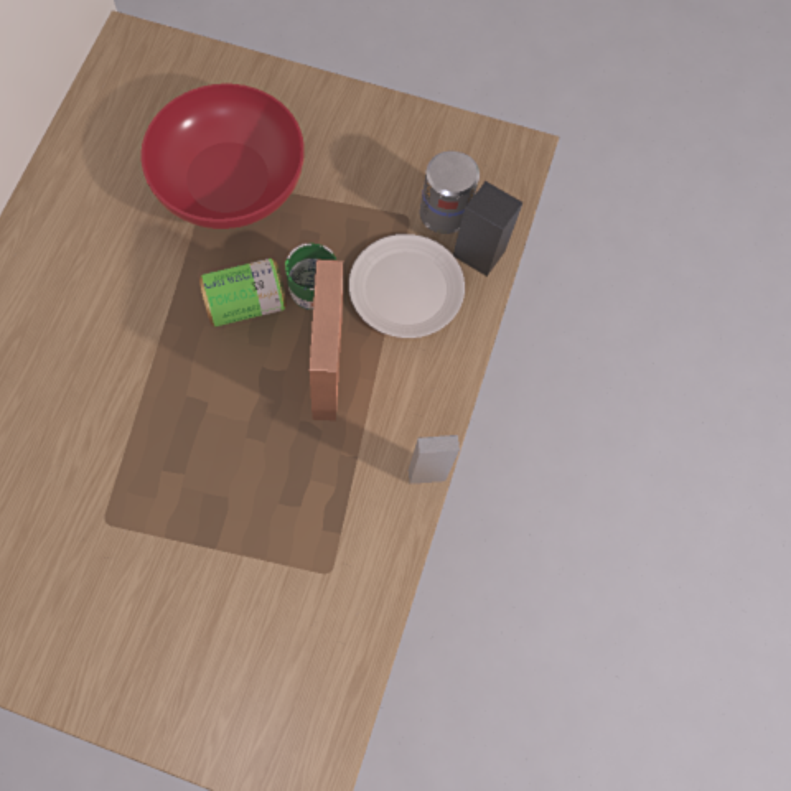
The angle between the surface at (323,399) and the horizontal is 90 degrees.
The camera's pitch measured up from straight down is 21 degrees.
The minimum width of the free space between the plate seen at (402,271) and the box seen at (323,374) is 2.6 centimeters.
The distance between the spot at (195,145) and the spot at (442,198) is 40.3 centimeters.
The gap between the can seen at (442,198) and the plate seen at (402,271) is 1.9 centimeters.
